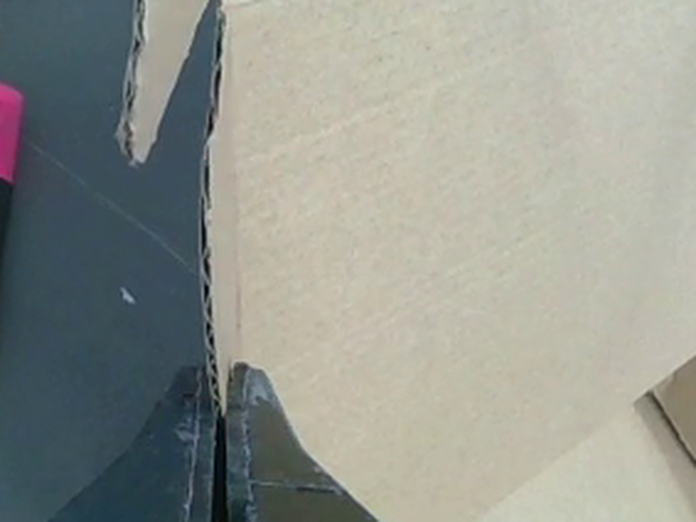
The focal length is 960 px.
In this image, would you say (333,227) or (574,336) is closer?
(333,227)

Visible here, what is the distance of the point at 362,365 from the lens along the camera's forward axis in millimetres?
194

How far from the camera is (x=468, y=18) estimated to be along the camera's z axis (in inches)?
6.83

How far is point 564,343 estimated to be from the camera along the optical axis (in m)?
0.254

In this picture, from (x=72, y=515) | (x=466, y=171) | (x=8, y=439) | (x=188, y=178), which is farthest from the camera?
(x=188, y=178)

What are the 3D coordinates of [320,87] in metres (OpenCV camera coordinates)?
(-0.005, -0.028, 0.156)

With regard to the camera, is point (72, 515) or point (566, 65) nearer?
point (72, 515)

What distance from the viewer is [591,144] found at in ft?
0.727

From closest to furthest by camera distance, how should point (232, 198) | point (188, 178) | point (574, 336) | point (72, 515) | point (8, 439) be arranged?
point (72, 515) → point (232, 198) → point (574, 336) → point (8, 439) → point (188, 178)

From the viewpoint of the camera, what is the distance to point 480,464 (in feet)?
0.823

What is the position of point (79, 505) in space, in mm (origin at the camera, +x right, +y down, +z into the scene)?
(-26, 24, 90)

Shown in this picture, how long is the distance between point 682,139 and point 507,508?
0.585ft

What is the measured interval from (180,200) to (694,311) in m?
0.173

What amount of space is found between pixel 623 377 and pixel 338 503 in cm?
21.4

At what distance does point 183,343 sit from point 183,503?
0.793 feet

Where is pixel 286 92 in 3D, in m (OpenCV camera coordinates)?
(-0.010, -0.026, 0.151)

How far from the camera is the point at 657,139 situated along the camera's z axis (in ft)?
0.796

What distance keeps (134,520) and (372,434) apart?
124 millimetres

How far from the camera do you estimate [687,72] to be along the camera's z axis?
0.786 ft

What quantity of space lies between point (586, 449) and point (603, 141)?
0.216 m

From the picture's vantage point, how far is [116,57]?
0.348 m

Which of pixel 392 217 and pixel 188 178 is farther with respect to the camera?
pixel 188 178

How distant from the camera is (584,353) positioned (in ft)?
0.870
